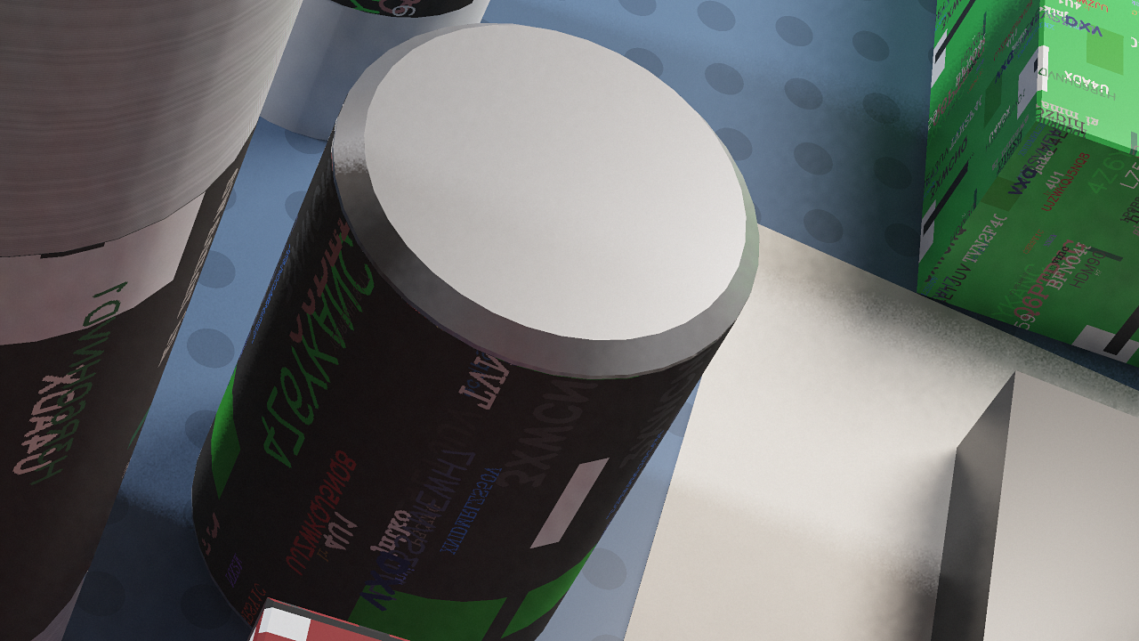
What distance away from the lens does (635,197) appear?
46.9 centimetres

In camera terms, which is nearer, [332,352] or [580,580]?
[332,352]

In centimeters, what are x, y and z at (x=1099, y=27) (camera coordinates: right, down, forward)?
(11.4, -6.3, 61.3)

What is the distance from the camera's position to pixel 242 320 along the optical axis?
56.8 centimetres

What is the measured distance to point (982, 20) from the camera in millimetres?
652

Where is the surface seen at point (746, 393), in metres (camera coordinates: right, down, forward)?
(0.037, 0.015, 0.600)

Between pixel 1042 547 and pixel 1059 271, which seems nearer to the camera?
pixel 1042 547

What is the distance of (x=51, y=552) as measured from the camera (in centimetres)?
43.8

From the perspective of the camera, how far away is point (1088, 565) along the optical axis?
0.564 metres

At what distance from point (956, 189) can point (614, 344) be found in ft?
0.655

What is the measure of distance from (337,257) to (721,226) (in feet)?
0.211

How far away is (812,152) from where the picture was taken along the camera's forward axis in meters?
0.651

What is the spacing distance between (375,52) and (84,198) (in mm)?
230

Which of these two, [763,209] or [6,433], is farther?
[763,209]

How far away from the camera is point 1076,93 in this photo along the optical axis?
1.961ft

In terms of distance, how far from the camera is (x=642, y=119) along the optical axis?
48.0 centimetres

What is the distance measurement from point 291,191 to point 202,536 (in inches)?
3.76
